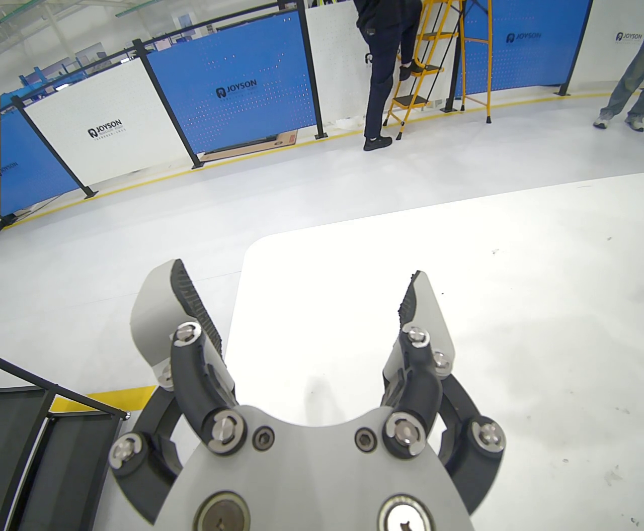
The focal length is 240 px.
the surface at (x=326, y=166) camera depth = 81.4 inches
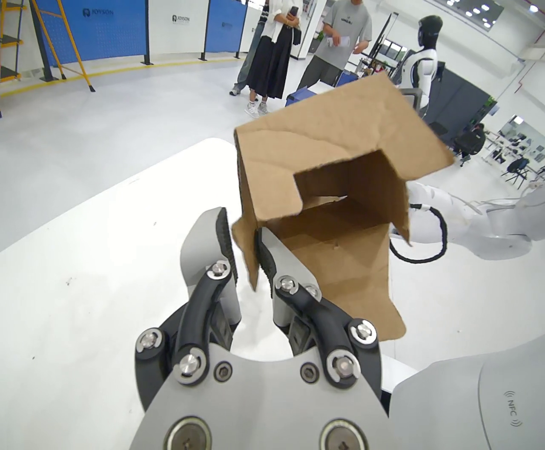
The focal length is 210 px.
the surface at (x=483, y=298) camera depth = 66.0 inches
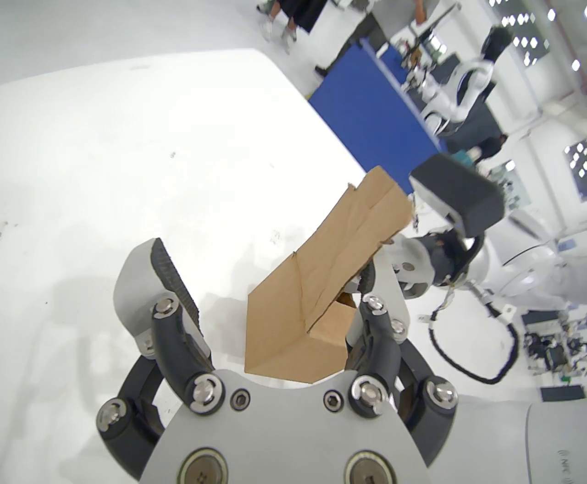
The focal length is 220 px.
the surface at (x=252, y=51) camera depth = 19.0 inches
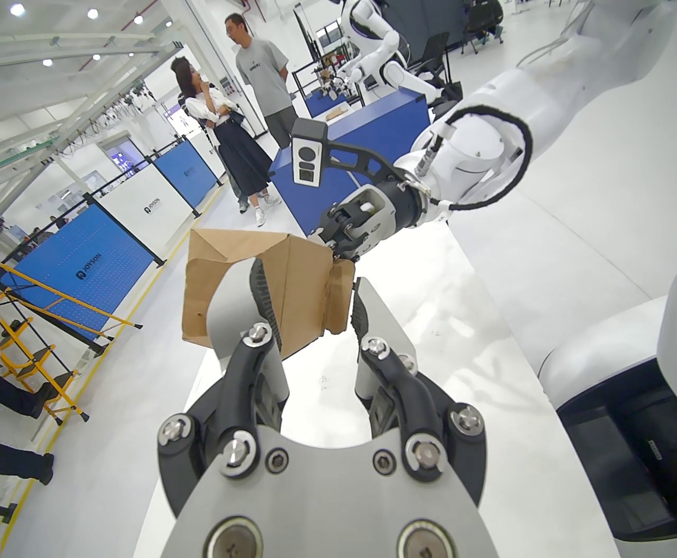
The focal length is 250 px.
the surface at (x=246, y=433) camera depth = 2.4 inches
